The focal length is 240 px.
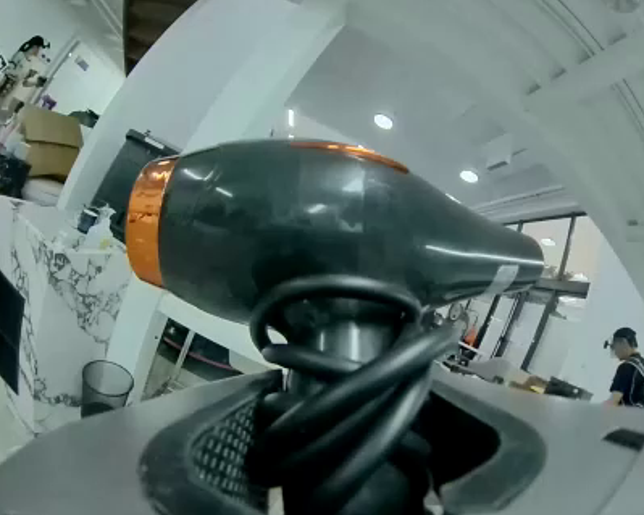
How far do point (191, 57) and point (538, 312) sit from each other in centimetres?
723.3

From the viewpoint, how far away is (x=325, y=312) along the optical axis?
9.2cm

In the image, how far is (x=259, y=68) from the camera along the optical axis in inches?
40.18

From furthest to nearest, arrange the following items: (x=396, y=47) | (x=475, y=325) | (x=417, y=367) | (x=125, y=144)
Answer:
1. (x=475, y=325)
2. (x=396, y=47)
3. (x=125, y=144)
4. (x=417, y=367)

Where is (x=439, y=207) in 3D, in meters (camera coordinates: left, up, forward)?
(-0.051, 0.021, 0.096)

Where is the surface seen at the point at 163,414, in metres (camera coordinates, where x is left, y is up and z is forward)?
(0.050, -0.049, 0.063)

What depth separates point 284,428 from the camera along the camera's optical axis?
78 mm

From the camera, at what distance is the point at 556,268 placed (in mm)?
4232

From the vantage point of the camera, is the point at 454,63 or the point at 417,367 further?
the point at 454,63

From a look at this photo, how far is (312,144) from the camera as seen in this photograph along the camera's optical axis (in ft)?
0.302

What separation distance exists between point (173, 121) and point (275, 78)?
0.809 m

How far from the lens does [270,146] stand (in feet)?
0.295

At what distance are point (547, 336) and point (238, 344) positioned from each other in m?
6.336

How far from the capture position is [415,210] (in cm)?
9.3

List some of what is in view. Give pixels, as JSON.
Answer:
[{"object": "black cord", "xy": [344, 364]}]

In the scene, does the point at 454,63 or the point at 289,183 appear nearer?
the point at 289,183

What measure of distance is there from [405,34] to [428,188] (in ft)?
6.432

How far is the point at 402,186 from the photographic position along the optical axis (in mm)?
93
